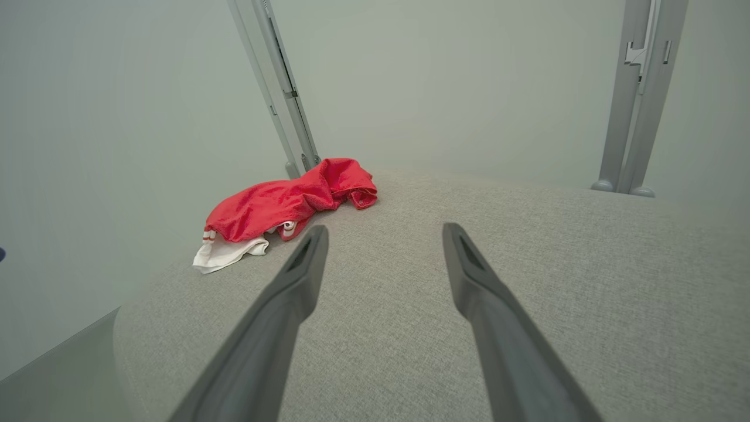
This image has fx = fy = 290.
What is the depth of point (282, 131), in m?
1.113
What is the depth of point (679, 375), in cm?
16.4
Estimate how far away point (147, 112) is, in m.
0.834
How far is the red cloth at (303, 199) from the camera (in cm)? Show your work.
Real span: about 23.1 cm
Endpoints: (217, 232), (371, 175)
Span in the image = sqrt((371 - 217)^2 + (232 - 175)^2) = 164 px
Depth = focal length * real span / span in the image = 290 * 23.1 / 164 = 40.8 cm
